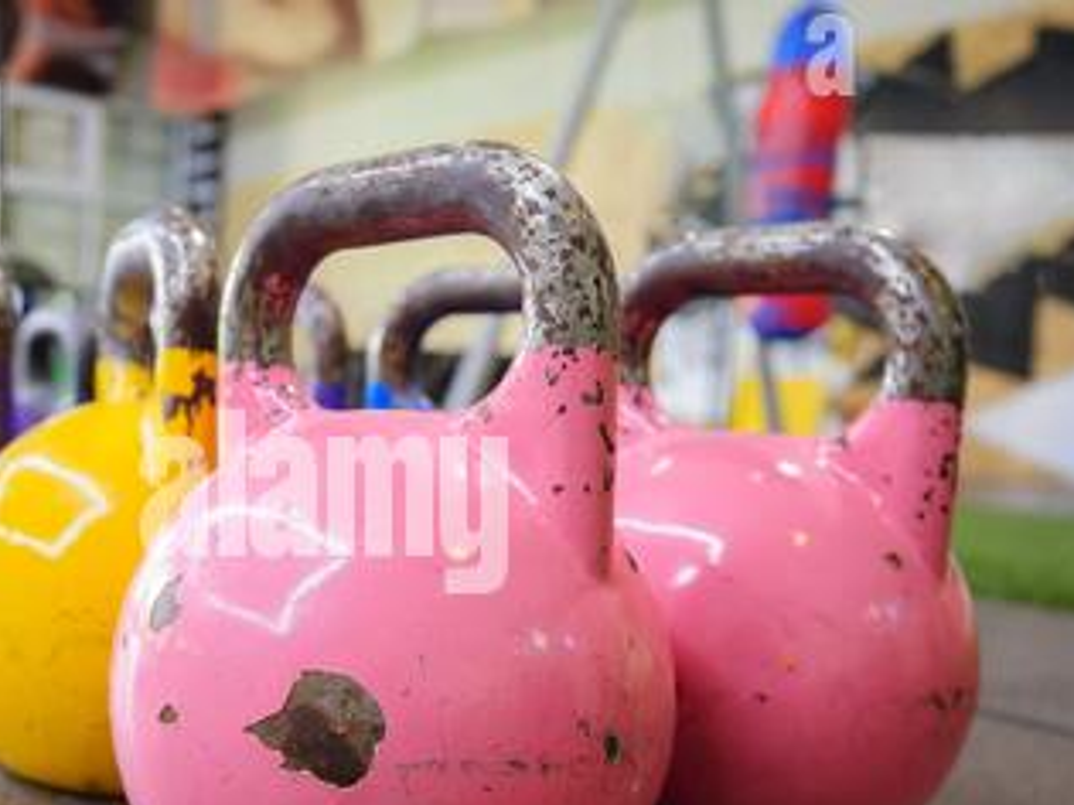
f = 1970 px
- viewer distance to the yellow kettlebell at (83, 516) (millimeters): 937
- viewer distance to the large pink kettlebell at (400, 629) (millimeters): 715
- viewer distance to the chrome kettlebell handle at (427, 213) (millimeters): 768
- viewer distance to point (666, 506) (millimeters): 883
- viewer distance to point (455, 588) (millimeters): 720
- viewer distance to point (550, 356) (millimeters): 744
